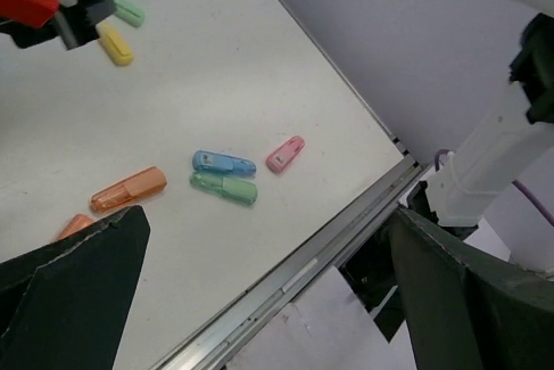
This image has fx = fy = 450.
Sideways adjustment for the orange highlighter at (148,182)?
left: 14 cm

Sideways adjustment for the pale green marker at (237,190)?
left: 5 cm

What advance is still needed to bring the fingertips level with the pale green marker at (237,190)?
24 cm

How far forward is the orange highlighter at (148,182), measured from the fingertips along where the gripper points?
21 cm

